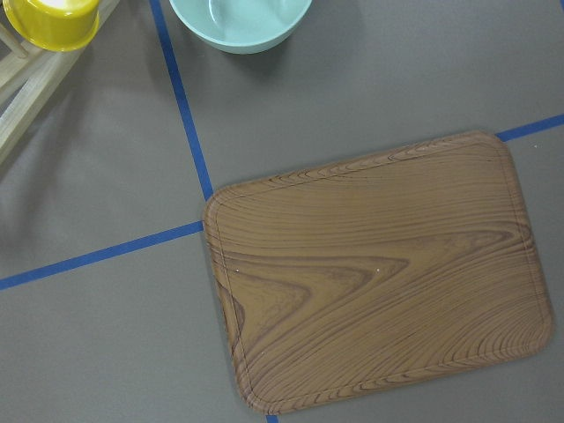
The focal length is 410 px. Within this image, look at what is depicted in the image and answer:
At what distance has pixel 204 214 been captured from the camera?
1.278ft

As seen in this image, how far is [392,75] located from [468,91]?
7.7cm

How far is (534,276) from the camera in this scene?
1.241ft

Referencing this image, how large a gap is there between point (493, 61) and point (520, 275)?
21.3 cm

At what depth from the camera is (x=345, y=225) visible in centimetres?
38.2

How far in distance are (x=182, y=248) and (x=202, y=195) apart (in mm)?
55

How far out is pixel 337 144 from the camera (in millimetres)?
404

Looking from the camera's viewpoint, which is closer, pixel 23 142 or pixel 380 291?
pixel 380 291

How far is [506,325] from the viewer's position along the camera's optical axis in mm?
372

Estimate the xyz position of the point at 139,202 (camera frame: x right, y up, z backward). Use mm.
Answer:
(-139, 11, -399)

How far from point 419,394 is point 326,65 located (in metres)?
0.329

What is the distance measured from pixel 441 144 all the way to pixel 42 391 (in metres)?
0.444

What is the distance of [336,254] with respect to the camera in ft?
1.247

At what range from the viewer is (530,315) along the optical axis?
0.374 meters

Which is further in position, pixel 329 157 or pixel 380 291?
pixel 329 157

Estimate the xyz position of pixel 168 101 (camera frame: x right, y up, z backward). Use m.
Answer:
(-0.113, 0.112, -0.408)

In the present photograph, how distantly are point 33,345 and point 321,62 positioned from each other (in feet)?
1.280

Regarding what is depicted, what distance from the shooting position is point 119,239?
1.299 feet

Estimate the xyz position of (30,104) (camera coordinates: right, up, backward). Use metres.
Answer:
(-0.241, 0.105, -0.391)

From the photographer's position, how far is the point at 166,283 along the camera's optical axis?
0.392 meters
